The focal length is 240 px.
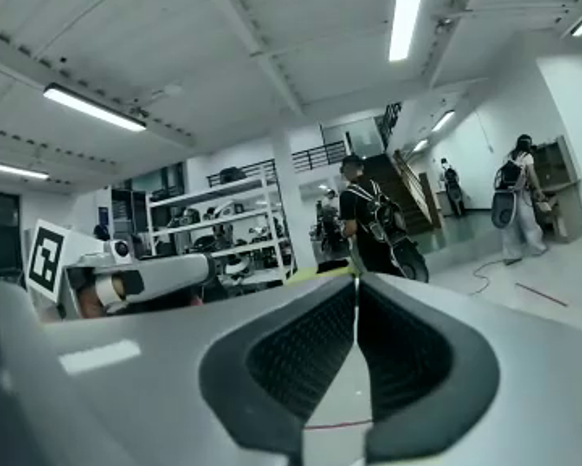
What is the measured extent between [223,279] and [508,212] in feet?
12.615

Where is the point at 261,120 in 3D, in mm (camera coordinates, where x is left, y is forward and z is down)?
(571, 3917, -1829)

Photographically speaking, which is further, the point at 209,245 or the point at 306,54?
the point at 209,245

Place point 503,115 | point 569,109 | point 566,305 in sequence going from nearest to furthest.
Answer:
point 566,305 < point 569,109 < point 503,115

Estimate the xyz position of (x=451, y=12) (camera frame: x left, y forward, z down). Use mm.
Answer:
(-1443, 1364, -2056)

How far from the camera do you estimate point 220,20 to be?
171.5 cm

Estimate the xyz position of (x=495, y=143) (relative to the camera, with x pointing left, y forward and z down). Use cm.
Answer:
(-374.3, 330.7, -147.9)

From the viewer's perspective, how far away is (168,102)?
2995mm

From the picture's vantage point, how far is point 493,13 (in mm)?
1424

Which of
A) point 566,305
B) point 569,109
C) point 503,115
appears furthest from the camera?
point 503,115

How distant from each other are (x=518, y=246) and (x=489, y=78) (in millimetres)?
3004

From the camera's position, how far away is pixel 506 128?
2.841 metres

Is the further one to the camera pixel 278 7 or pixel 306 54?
pixel 306 54

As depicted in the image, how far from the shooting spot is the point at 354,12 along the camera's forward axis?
5.522ft

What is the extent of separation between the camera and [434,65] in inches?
97.86

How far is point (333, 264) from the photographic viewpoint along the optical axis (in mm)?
2767

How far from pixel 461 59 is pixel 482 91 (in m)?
1.198

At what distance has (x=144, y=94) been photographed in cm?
268.5

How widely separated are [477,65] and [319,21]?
2.936 meters

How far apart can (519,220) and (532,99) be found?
187.3 centimetres

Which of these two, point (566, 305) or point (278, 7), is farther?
point (278, 7)

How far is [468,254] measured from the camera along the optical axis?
3.189 meters

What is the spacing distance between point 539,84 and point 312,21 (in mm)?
3195
